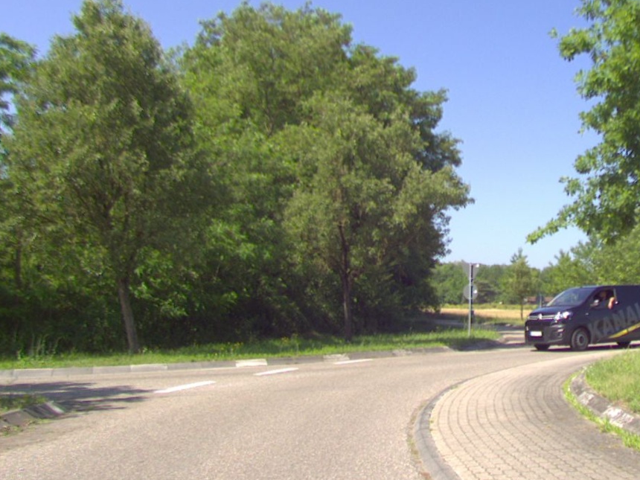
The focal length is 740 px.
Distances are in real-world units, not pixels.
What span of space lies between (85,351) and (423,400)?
15286 mm

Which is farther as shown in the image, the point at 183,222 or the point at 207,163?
the point at 207,163

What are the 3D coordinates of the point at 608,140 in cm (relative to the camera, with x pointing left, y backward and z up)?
(-361, -897, 123)

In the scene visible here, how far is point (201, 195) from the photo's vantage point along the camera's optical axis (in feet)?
68.6

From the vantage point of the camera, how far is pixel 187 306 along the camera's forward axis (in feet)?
81.7

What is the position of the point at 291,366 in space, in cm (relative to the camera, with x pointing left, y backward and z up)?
(68, -1851, -305)

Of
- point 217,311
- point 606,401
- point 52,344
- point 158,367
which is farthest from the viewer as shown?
point 217,311

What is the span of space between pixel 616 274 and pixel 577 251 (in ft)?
34.3

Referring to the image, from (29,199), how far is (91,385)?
6.57 meters

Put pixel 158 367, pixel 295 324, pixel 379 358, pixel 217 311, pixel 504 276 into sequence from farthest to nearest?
pixel 504 276 → pixel 295 324 → pixel 217 311 → pixel 379 358 → pixel 158 367

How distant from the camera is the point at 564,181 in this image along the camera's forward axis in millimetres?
9344

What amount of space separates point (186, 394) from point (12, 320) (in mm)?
12239

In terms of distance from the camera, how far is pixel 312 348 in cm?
2263

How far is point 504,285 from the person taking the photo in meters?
60.4

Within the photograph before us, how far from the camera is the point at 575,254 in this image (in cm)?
4971

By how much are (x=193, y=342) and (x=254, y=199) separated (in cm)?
495

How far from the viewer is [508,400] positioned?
9717mm

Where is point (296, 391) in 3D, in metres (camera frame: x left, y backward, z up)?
(0.37, -12.79, -2.53)

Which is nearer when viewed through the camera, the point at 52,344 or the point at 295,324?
the point at 52,344

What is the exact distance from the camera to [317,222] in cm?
2106

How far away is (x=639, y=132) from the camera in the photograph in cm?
863

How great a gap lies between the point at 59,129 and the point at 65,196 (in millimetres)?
1439
